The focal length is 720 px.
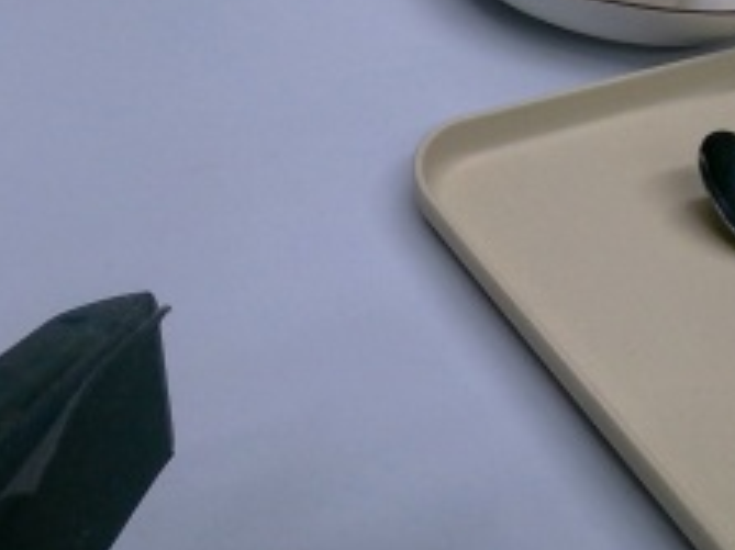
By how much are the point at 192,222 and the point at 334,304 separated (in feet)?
0.178

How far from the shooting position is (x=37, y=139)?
9.75 inches

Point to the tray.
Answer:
(588,275)

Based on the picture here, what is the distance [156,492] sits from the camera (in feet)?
0.535

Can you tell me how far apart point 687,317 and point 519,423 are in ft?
0.216

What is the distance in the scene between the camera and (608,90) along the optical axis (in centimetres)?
26.7

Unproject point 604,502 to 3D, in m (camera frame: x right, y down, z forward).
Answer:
(0.056, 0.054, 0.164)

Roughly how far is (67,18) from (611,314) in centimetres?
24.5

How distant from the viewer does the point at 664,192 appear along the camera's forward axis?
0.243 metres

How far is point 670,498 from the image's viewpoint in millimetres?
154

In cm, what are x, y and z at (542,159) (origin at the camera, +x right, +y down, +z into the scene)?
(6.3, -4.1, 25.1)

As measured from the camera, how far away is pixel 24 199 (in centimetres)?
22.7

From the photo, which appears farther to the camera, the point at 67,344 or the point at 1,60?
the point at 1,60

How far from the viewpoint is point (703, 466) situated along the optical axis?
0.556 ft

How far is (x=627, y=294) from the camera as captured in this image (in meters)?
0.209

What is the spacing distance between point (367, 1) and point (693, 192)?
0.174 meters

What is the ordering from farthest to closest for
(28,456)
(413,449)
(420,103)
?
(420,103) → (413,449) → (28,456)

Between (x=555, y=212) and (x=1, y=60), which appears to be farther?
(x=1, y=60)
